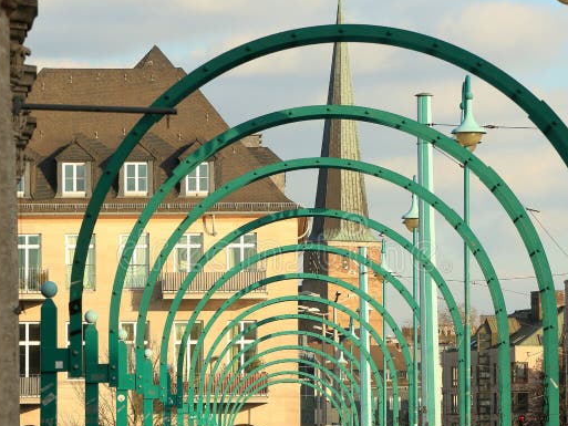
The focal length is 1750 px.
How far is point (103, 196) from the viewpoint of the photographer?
18318 mm

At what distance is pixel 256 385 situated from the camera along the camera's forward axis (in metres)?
76.8

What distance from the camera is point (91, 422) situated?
66.5ft

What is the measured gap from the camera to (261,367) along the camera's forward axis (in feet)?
219

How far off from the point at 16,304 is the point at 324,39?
12.4 metres

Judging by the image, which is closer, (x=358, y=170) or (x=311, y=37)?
(x=311, y=37)

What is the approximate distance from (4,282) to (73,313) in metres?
16.3

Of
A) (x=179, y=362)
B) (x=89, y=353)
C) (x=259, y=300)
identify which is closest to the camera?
(x=89, y=353)

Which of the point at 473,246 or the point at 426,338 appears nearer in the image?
the point at 473,246

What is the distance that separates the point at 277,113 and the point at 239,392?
54028 millimetres

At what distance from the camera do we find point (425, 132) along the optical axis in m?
21.8

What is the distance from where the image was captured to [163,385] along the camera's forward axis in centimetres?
3629

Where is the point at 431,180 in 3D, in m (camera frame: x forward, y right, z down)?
(35.04, 2.94, -0.64)

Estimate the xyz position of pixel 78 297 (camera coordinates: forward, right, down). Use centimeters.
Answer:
(1944, -228, 93)

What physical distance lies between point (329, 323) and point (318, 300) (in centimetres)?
515

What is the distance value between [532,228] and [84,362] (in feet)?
18.1

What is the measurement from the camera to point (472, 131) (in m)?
29.8

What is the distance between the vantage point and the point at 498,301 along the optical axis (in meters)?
25.9

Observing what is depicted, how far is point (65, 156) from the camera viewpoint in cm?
7949

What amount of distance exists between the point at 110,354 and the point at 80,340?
4.32 meters

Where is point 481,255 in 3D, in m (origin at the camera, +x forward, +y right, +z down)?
(26.27, 2.95, 0.63)

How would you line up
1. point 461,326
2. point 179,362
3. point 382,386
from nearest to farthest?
point 461,326 < point 179,362 < point 382,386

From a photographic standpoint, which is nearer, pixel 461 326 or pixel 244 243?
pixel 461 326
